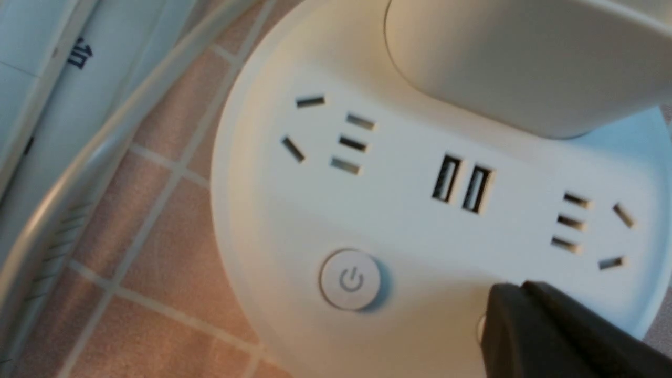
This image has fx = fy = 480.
(1) Ignore everything else; how wide is the round power button? Answer in cm. Reply in plain English.
Solution: roughly 1.5 centimetres
